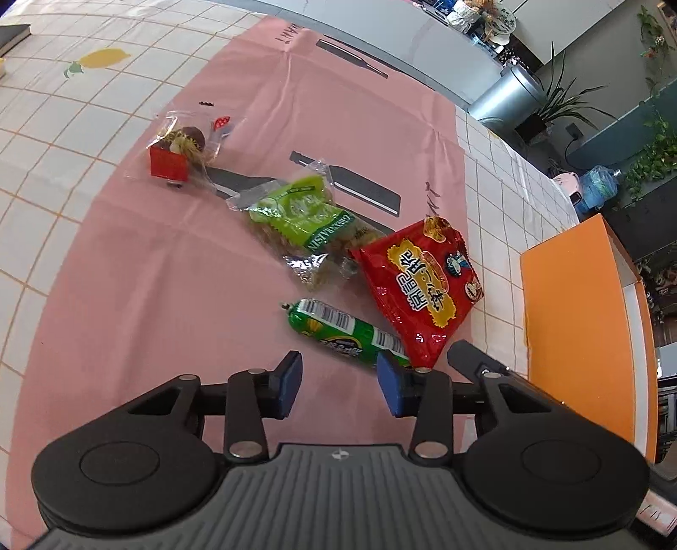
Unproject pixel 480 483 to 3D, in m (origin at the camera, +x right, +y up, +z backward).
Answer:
(0.027, -0.038, -0.047)

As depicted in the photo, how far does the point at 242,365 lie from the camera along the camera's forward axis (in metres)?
0.162

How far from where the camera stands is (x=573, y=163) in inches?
73.70

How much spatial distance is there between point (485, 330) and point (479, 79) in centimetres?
163.3

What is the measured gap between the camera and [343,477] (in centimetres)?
5.2

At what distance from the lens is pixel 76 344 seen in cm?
12.2

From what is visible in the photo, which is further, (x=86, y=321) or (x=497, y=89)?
(x=497, y=89)

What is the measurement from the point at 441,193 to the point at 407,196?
5.0 cm

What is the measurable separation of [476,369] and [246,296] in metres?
0.131

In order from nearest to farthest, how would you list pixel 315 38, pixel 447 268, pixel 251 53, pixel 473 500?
pixel 473 500
pixel 447 268
pixel 251 53
pixel 315 38

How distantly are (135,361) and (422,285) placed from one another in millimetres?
176

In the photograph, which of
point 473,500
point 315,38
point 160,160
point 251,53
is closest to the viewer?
point 473,500

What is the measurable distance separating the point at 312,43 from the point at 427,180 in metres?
0.221

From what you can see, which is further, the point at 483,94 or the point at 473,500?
the point at 483,94

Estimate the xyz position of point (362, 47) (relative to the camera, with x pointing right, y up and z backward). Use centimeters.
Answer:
(10.7, 110.5, -117.4)

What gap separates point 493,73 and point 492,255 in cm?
155.7

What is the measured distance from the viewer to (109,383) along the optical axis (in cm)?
12.5

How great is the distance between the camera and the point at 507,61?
4.025ft

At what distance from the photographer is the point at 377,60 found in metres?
0.347

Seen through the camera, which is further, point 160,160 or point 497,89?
point 497,89

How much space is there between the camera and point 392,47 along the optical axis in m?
1.221

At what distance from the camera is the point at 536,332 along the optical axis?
279mm

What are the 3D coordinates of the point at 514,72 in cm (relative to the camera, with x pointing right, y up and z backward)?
(83.9, 101.1, -109.1)
